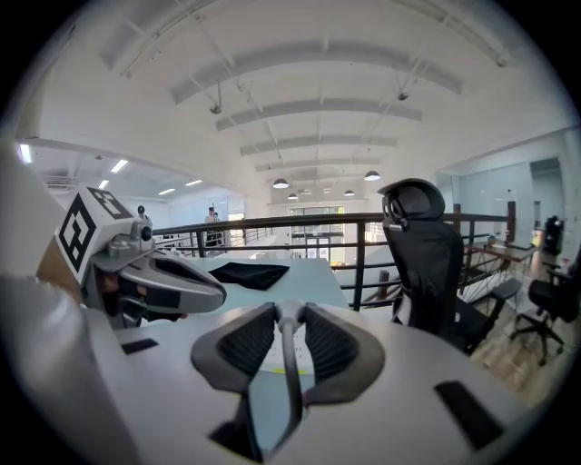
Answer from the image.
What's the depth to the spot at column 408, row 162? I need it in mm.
I'd say 3286 mm.
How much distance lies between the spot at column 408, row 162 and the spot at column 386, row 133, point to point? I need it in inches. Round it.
Close to 46 in.
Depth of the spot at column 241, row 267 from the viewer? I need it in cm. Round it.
Roughly 65 cm from the viewpoint.
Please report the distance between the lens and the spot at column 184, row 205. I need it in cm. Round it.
It's 527 cm away.
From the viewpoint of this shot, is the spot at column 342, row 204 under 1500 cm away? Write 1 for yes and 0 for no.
1
